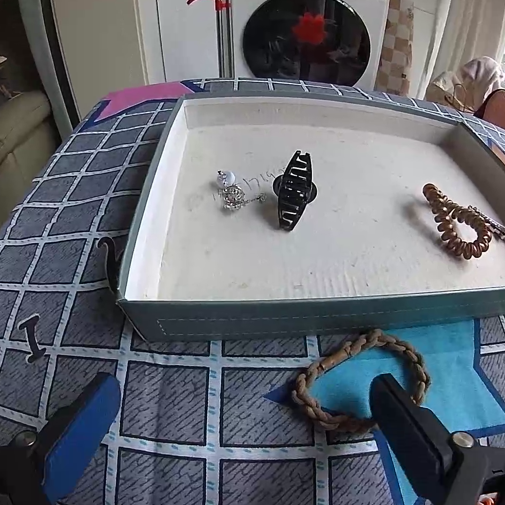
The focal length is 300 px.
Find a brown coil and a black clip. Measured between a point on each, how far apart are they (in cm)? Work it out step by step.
Brown coil: pixel (445, 209), depth ≈ 15.4 cm
Black clip: pixel (293, 187), depth ≈ 15.6 cm
Offset in the image plane ≈ 10.0 cm
Depth offset = 15.6 - 15.4 = 0.2 cm
Total distance = √(offset in the image plane² + depth offset²) = √(10.0² + 0.2²) = 10.0 cm
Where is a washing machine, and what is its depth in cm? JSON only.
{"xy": [307, 35], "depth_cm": 79.2}
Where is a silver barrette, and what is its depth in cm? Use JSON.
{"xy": [234, 198], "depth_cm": 17.6}
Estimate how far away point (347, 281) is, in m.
0.147
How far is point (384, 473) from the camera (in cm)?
9.7
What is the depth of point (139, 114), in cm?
28.0
